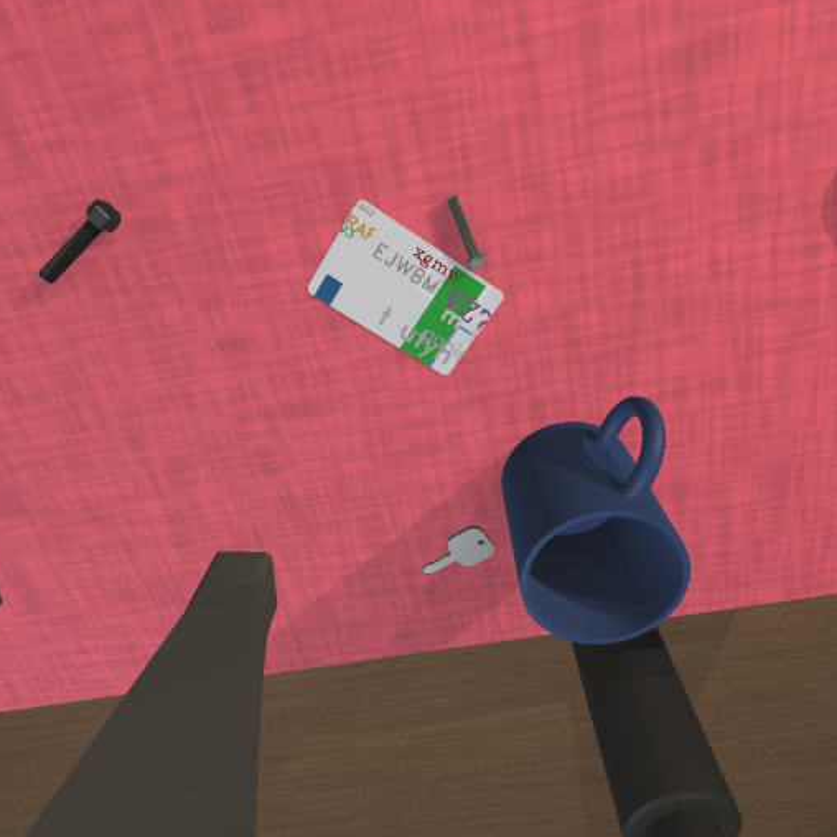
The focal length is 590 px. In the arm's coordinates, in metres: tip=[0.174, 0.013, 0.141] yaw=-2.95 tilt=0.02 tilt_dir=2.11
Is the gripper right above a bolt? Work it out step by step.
Bolt: pixel (465, 234)
Spot straight below the gripper: (329, 273)
Offset right in the image ~ 0.067 m
Offset up in the image ~ 0.021 m
Image right, in the arm's axes = (cos(yaw), sin(yaw)) = (cos(-2.95), sin(-2.95)) = (-0.982, -0.190)
Image up, in the arm's axes = (-sin(yaw), cos(yaw)) = (0.190, -0.982)
Move = offset right * image right + offset up * image up = 0.067 * (-0.982, -0.190) + 0.021 * (0.190, -0.982) = (-0.062, -0.033) m
Target = tip + move = (0.174, 0.013) + (-0.062, -0.033) = (0.112, -0.020) m
Distance to move = sqrt((-0.062)**2 + (-0.033)**2) = 0.070 m
Lined up (within 0.02 m)? 0.070 >= 0.02, so no
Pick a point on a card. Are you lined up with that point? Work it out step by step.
Card: pixel (404, 289)
Spot straight below the gripper: (329, 273)
Offset right in the image ~ 0.037 m
Offset up in the image ~ -0.008 m
Image right, in the arm's axes = (cos(yaw), sin(yaw)) = (cos(-2.95), sin(-2.95)) = (-0.982, -0.190)
Image up, in the arm's axes = (-sin(yaw), cos(yaw)) = (0.190, -0.982)
Move = offset right * image right + offset up * image up = 0.037 * (-0.982, -0.190) + (-0.008) * (0.190, -0.982) = (-0.038, 0.001) m
Target = tip + move = (0.174, 0.013) + (-0.038, 0.001) = (0.136, 0.014) m
Distance to move = sqrt((-0.038)**2 + 0.001**2) = 0.038 m
Lined up (within 0.02 m)? 0.038 >= 0.02, so no
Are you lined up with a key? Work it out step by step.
Key: pixel (465, 549)
Spot straight below the gripper: (329, 273)
Offset right in the image ~ 0.073 m
Offset up in the image ~ -0.168 m
Image right, in the arm's axes = (cos(yaw), sin(yaw)) = (cos(-2.95), sin(-2.95)) = (-0.982, -0.190)
Image up, in the arm's axes = (-sin(yaw), cos(yaw)) = (0.190, -0.982)
Move = offset right * image right + offset up * image up = 0.073 * (-0.982, -0.190) + (-0.168) * (0.190, -0.982) = (-0.104, 0.151) m
Target = tip + move = (0.174, 0.013) + (-0.104, 0.151) = (0.070, 0.164) m
Distance to move = sqrt((-0.104)**2 + 0.151**2) = 0.183 m
Lined up (within 0.02 m)? 0.183 >= 0.02, so no
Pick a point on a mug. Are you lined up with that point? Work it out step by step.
Mug: pixel (598, 556)
Spot straight below the gripper: (329, 273)
Offset right in the image ~ 0.147 m
Offset up in the image ~ -0.152 m
Image right, in the arm's axes = (cos(yaw), sin(yaw)) = (cos(-2.95), sin(-2.95)) = (-0.982, -0.190)
Image up, in the arm's axes = (-sin(yaw), cos(yaw)) = (0.190, -0.982)
Move = offset right * image right + offset up * image up = 0.147 * (-0.982, -0.190) + (-0.152) * (0.190, -0.982) = (-0.173, 0.121) m
Target = tip + move = (0.174, 0.013) + (-0.173, 0.121) = (0.001, 0.134) m
Distance to move = sqrt((-0.173)**2 + 0.121**2) = 0.211 m
Lined up (within 0.02 m)? 0.211 >= 0.02, so no
